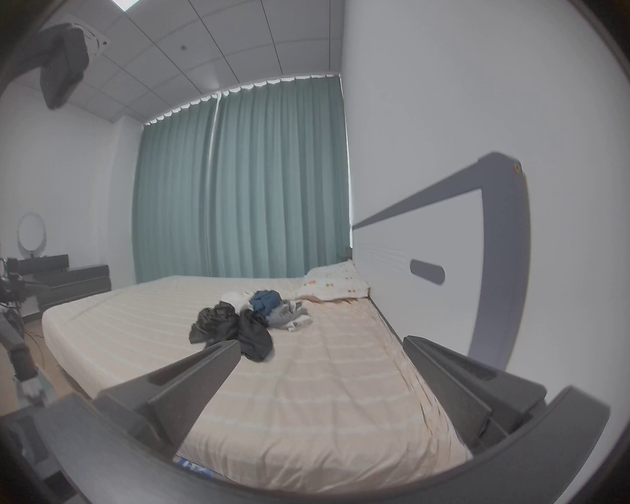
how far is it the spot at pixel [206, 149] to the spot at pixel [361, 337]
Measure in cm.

roughly 266 centimeters

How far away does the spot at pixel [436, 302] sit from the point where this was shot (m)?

roughly 0.31 meters

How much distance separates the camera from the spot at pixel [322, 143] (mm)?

roughly 1862 millimeters

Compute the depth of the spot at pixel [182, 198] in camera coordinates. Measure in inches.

roughly 79 inches

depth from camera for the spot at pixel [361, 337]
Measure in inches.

roughly 23 inches

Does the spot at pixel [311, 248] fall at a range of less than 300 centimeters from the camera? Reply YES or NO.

YES

